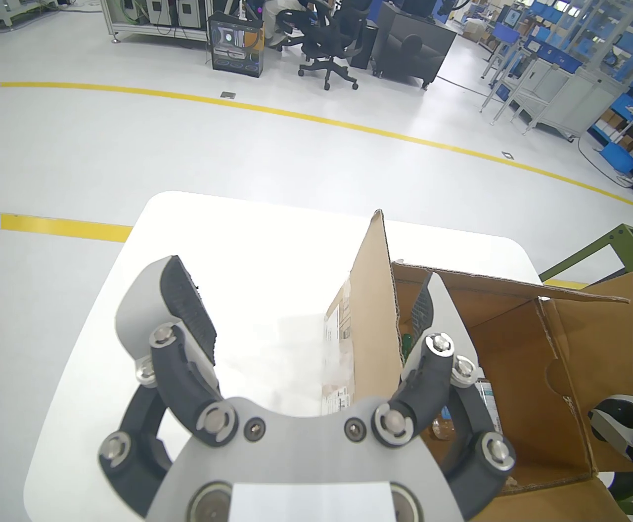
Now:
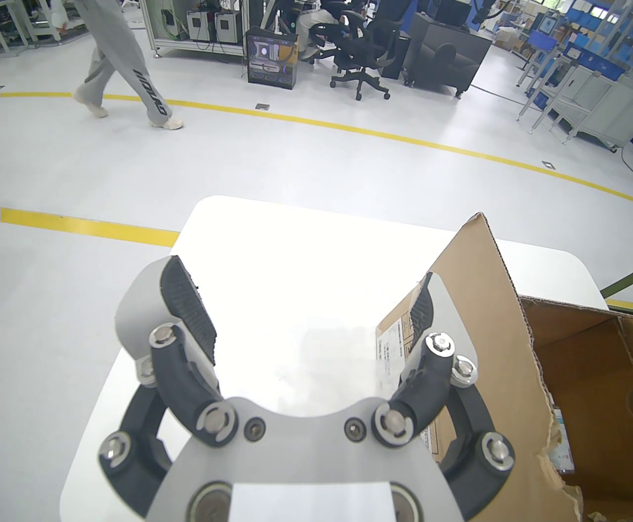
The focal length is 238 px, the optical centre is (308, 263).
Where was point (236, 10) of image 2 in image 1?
out of view
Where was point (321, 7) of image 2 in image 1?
out of view
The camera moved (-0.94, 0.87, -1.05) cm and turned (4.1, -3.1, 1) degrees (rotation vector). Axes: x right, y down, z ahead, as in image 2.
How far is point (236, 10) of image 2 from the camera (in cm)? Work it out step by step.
Match in image 1: out of view, so can't triangulate
Depth ≈ 225.8 cm
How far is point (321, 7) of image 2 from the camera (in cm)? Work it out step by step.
Match in image 1: out of view, so can't triangulate
Depth ≈ 228.7 cm
